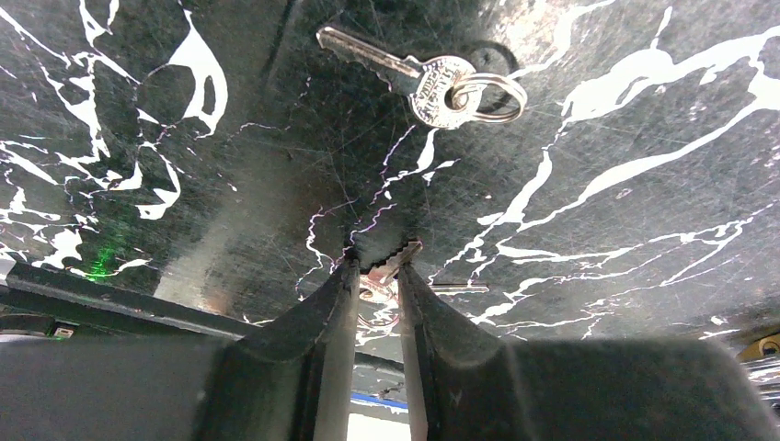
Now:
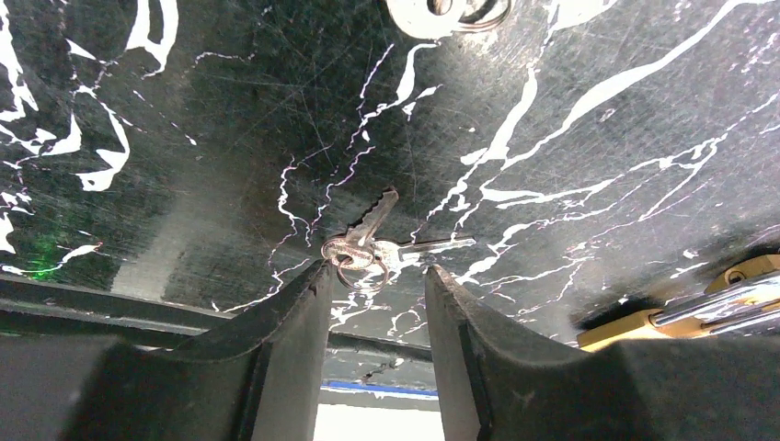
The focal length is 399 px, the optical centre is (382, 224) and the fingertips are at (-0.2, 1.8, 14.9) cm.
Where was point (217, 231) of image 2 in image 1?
[251, 259]
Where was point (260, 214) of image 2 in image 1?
[290, 249]
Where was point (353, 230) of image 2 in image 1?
[376, 269]
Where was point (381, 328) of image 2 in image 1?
[398, 352]
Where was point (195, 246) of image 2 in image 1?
[231, 269]
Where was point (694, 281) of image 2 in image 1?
[725, 345]
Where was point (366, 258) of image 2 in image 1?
[385, 294]
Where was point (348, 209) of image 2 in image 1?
[369, 252]
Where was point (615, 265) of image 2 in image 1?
[637, 323]
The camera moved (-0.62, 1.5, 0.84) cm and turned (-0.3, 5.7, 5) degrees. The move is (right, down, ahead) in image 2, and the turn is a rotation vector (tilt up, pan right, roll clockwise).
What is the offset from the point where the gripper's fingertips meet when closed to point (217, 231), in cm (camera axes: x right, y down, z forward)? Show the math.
Same point in image 1: (251, 259)
Lens distortion: small
Corrected for the turn = (251, 259) rotated by (0.3, -5.7, -5) degrees = (209, 272)
Disparity in y = 272 - 231 = 41 px
Pixels from centre = 272 - 224 = 48 px
Depth = (focal length * move down - pixels from centre * move ahead) / disparity = (399 * 1.5 - 48 * 0.84) / 41 = (598.5 - 40.32) / 41 = 558.18 / 41 = 13.6 cm
Right of the camera = (x - centre x) * depth / focal length = (217 - 382) * 13.6 / 399 = -5.6 cm
Down from the camera = (y - centre y) * depth / focal length = (231 - 224) * 13.6 / 399 = 0.2 cm
Offset = (right, down, depth) - fingertips = (-5.6, 0.2, 13.6) - (-0.2, 1.8, 14.9) = (-5.4, -1.6, -1.3) cm
Between the fingers? no
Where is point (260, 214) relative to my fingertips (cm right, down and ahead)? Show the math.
Same point in image 1: (290, 249)
Lens distortion: small
Corrected for the turn = (290, 249) rotated by (0.3, -5.7, -5) degrees = (250, 257)
Disparity in y = 257 - 214 = 43 px
Pixels from centre = 257 - 224 = 33 px
Depth = (focal length * move down - pixels from centre * move ahead) / disparity = (399 * 1.5 - 33 * 0.84) / 43 = (598.5 - 27.72) / 43 = 570.78 / 43 = 13.3 cm
Right of the camera = (x - centre x) * depth / focal length = (260 - 382) * 13.3 / 399 = -4.1 cm
Down from the camera = (y - centre y) * depth / focal length = (214 - 224) * 13.3 / 399 = -0.3 cm
Offset = (right, down, depth) - fingertips = (-4.1, -0.3, 13.3) - (-0.2, 1.8, 14.9) = (-3.9, -2.1, -1.6) cm
Between the fingers? no
